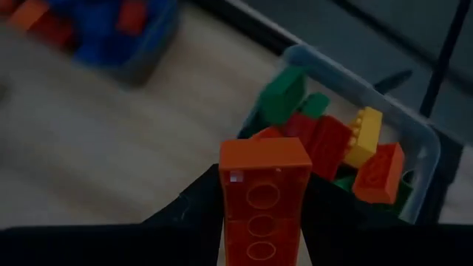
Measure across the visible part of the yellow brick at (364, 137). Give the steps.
True span ~ 2.5 cm
Opposite edges: (352, 135), (377, 140)
Span in the image = sqrt((377 - 352)**2 + (140 - 135)**2) = 25 px
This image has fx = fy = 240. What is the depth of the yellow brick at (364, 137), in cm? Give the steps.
Distance from the camera = focal length * true span / span in the image = 240 * 2.5 / 25 = 24.0 cm
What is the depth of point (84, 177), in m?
0.26
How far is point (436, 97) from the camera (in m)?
1.40
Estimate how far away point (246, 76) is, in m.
0.31
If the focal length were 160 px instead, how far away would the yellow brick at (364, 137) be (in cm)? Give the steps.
Distance from the camera = focal length * true span / span in the image = 160 * 2.5 / 25 = 16.0 cm
